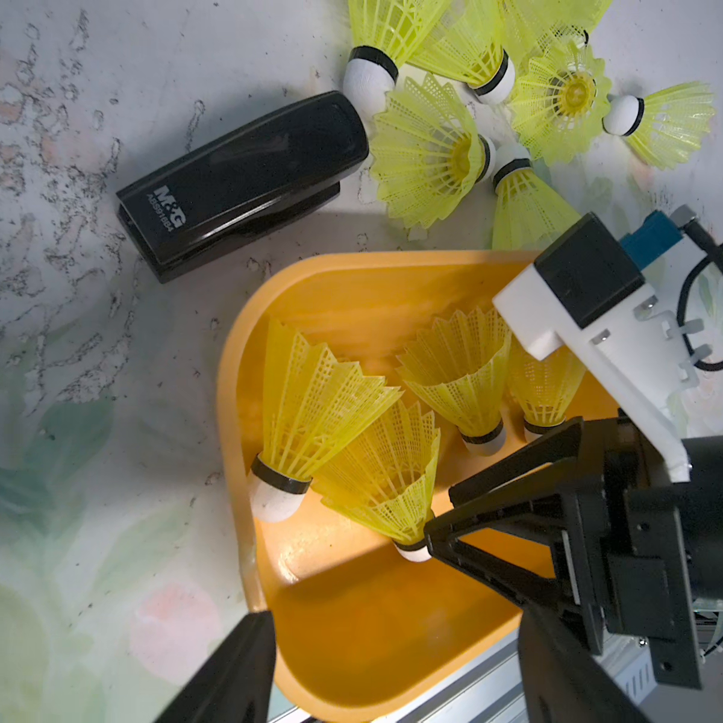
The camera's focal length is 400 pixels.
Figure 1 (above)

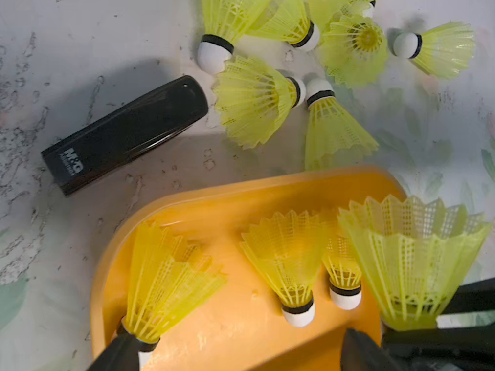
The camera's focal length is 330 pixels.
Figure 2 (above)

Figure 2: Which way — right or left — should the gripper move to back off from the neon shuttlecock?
Left.
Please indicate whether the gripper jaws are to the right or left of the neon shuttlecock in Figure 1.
Left.
